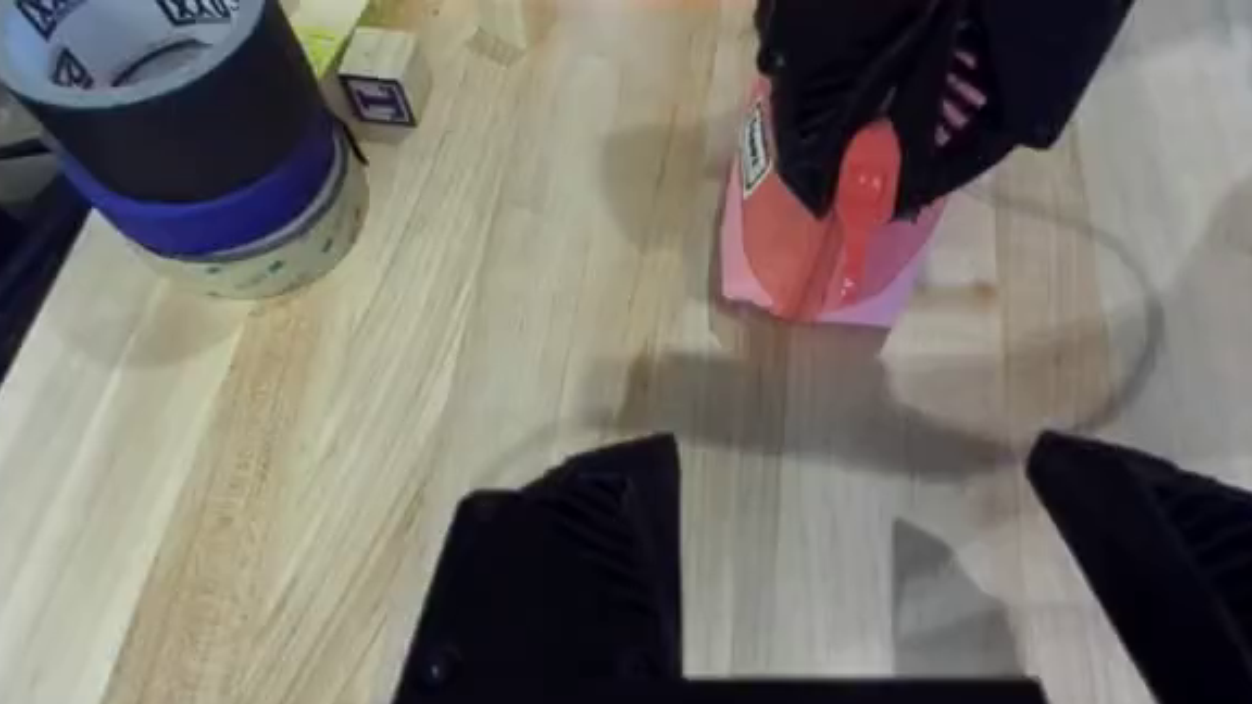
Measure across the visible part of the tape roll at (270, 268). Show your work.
Actual span ≈ 8.6 cm
Opposite edges: (186, 288), (366, 182)
Span in pixels = sqrt((366 - 186)^2 + (288 - 182)^2) = 209 px
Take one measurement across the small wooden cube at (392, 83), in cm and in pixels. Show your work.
Actual span ≈ 3.9 cm
Opposite edges: (342, 83), (429, 83)
Span in pixels = 429 - 342 = 87 px
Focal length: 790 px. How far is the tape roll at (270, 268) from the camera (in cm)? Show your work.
Depth = focal length * actual span / span in pixels = 790 * 8.6 / 209 = 32.5 cm
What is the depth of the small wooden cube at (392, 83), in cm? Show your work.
Depth = focal length * actual span / span in pixels = 790 * 3.9 / 87 = 35.4 cm
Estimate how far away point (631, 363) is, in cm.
33.0
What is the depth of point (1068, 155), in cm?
38.4
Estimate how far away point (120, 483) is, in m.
0.303
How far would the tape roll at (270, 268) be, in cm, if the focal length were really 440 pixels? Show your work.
Depth = focal length * actual span / span in pixels = 440 * 8.6 / 209 = 18.1 cm
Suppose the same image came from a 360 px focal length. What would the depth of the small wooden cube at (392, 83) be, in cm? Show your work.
Depth = focal length * actual span / span in pixels = 360 * 3.9 / 87 = 16.1 cm
